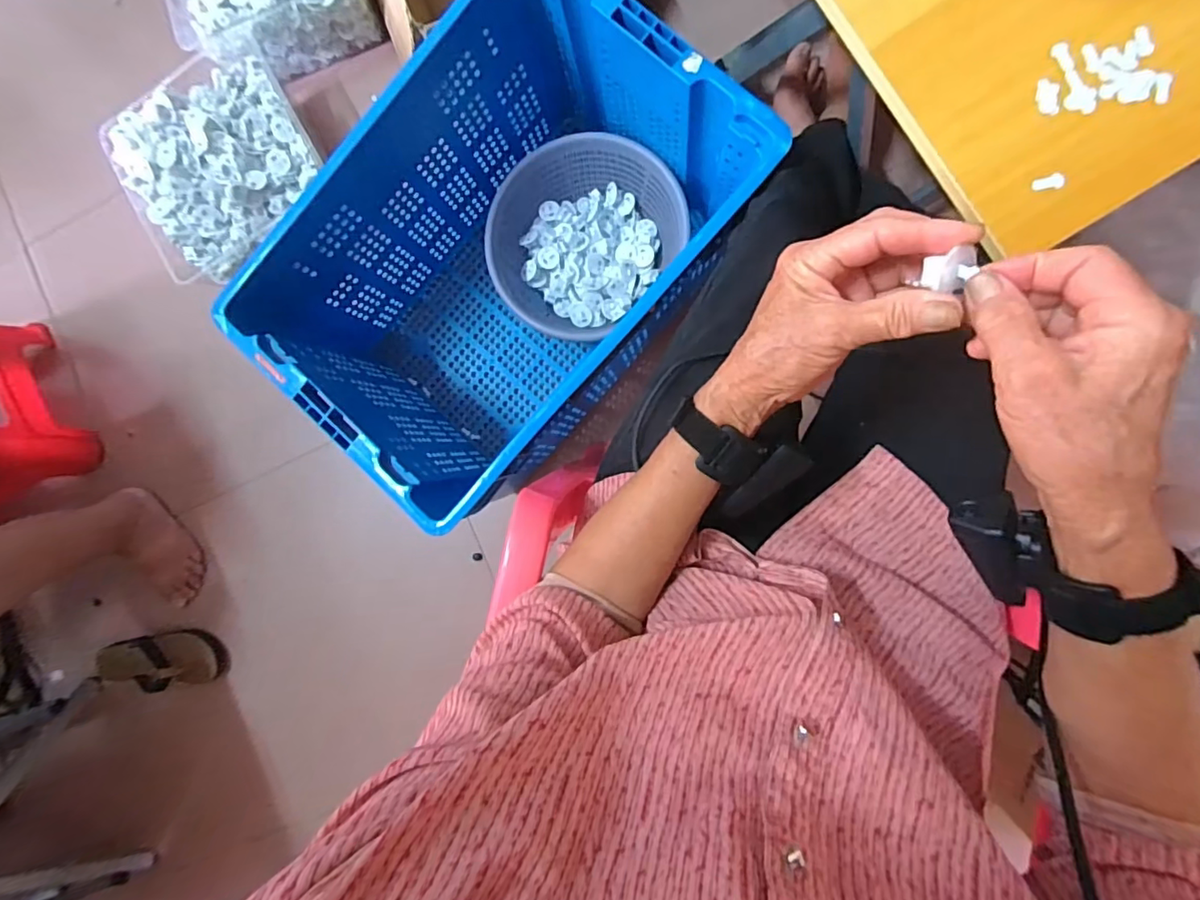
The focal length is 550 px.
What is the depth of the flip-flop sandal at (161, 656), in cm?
102.9
